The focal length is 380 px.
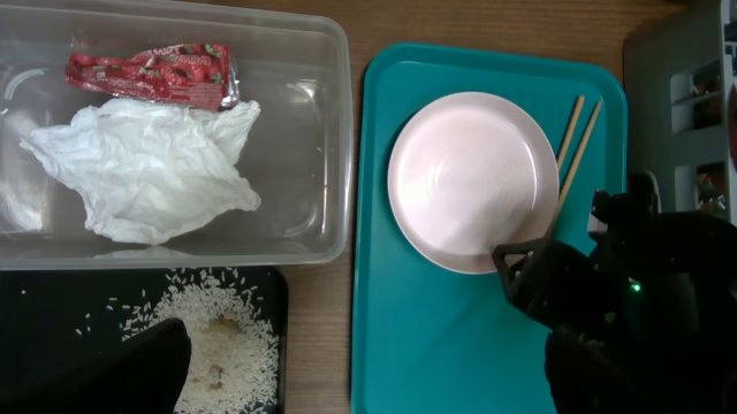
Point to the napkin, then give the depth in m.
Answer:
(145, 167), 0.324 m

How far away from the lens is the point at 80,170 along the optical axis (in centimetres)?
31.7

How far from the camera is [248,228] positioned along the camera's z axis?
366 millimetres

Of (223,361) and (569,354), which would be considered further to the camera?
(223,361)

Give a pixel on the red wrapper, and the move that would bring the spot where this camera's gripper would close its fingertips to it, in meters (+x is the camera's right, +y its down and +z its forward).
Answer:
(151, 70), offset (-0.183, -0.150, 0.218)

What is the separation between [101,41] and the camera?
0.301 meters

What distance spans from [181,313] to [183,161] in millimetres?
143

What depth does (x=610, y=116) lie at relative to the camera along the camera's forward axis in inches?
16.97

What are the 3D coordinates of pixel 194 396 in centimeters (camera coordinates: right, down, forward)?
(-16.5, 17.8, 35.0)

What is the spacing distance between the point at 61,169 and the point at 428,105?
339mm

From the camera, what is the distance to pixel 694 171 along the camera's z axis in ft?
1.226

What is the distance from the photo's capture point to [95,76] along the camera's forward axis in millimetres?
304

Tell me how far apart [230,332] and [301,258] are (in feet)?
0.398

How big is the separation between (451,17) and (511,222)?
0.235m

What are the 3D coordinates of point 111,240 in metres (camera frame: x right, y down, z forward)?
(-0.234, 0.030, 0.337)

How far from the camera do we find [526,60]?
407 mm

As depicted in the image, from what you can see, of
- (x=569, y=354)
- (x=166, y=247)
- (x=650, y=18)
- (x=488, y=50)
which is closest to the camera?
(x=569, y=354)

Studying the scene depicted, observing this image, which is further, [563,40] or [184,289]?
[563,40]

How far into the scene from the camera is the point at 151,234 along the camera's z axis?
322 mm
